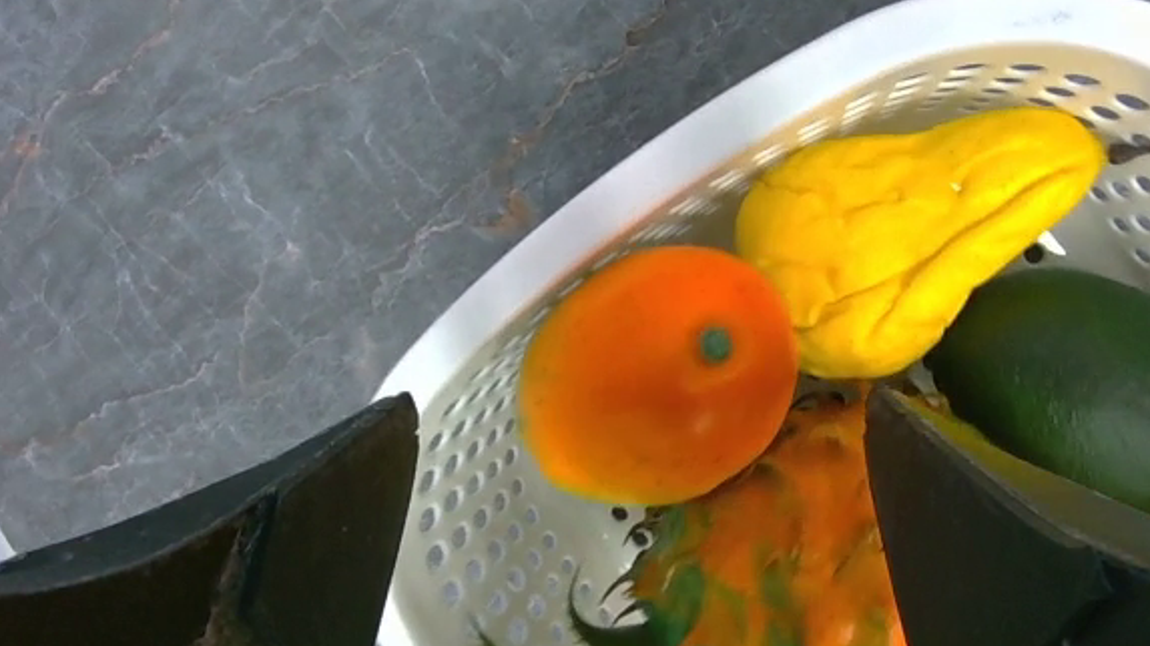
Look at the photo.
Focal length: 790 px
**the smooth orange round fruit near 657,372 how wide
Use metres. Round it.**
0.06 m

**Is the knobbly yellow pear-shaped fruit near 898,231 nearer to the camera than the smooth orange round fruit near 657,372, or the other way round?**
the smooth orange round fruit

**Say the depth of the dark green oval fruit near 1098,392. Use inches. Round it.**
8 in

